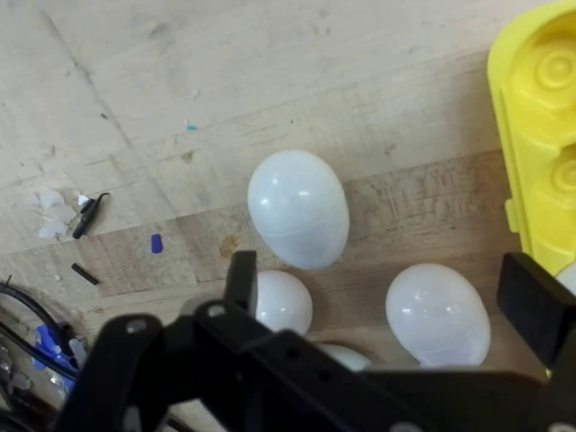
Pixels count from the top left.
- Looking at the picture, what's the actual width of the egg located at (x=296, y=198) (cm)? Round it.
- 4 centimeters
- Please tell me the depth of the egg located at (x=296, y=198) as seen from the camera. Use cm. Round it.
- 20 centimeters
